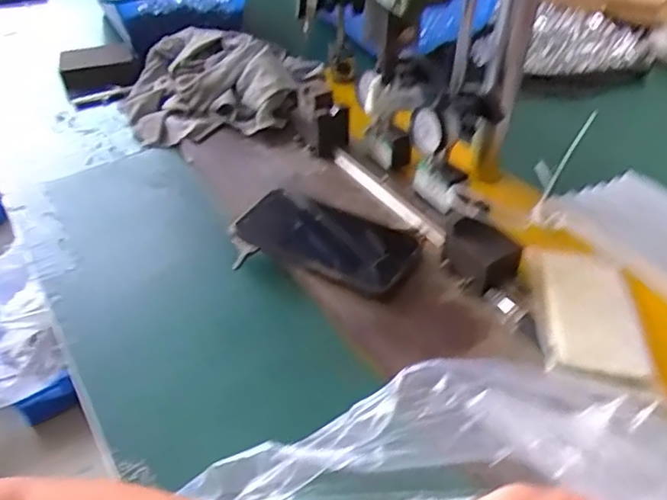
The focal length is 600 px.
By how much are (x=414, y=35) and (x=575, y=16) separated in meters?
0.535

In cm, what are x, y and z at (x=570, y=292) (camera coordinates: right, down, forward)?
(18.0, 3.2, 45.6)

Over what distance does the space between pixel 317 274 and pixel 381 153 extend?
178mm

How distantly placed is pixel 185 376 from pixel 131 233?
0.510ft

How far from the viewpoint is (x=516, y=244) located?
0.471 metres

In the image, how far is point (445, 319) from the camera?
1.509 ft

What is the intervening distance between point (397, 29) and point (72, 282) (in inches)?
14.74

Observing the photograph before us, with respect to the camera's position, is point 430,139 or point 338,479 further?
point 430,139

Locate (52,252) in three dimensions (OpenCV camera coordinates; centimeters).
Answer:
(-27.4, 0.3, 58.4)

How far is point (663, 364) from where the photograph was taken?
0.415 m

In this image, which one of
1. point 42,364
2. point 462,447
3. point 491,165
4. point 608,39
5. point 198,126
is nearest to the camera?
point 462,447

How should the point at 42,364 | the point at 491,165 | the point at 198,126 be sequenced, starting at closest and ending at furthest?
the point at 491,165 < the point at 198,126 < the point at 42,364

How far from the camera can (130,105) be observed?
2.449 ft

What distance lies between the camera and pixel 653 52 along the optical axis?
0.805 m

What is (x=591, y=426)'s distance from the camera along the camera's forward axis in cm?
34.9

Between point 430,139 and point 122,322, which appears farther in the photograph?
point 122,322

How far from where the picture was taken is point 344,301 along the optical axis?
1.562 feet

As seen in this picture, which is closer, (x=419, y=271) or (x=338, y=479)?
(x=338, y=479)

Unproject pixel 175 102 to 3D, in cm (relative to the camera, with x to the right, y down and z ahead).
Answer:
(-18.9, -17.6, 71.5)

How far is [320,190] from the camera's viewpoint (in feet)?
1.920

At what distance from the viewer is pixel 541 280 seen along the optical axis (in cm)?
46.7

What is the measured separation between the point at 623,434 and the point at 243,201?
37.2 cm

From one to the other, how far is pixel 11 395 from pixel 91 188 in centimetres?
78.5
